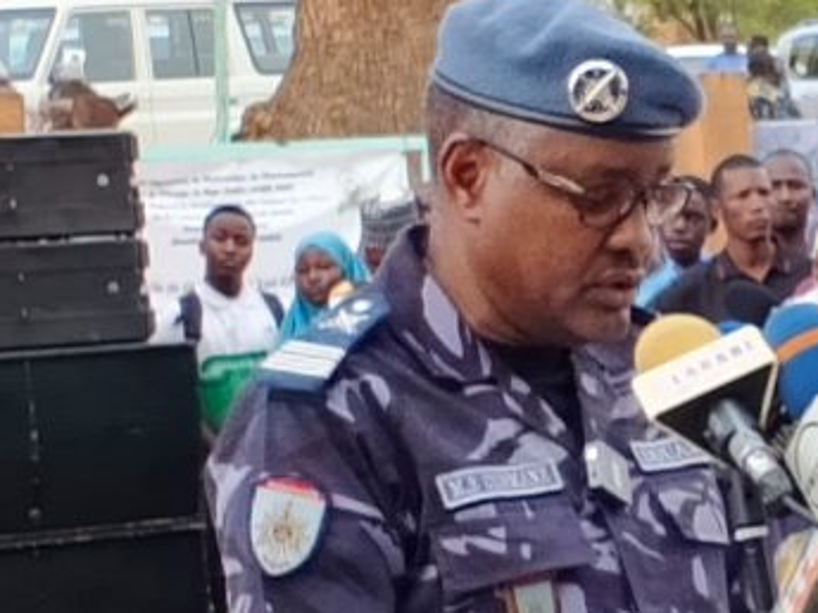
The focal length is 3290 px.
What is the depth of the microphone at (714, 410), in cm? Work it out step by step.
Opposite edges: (634, 371), (797, 491)
Physical span parallel to the image plane ≈ 16.3 cm
Span in pixels = √((797 − 634)² + (491 − 371)²) = 202 px
Depth = focal length × physical span ÷ span in pixels = 3290 × 16.3 ÷ 202 = 265.5 cm
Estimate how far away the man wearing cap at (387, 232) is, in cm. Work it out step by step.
Opposite edges: (420, 198), (364, 264)
Physical span parallel to the image plane ≈ 33.2 cm
Span in pixels = √((420 − 364)² + (264 − 198)²) = 87 px
Depth = focal length × physical span ÷ span in pixels = 3290 × 33.2 ÷ 87 = 1255.5 cm
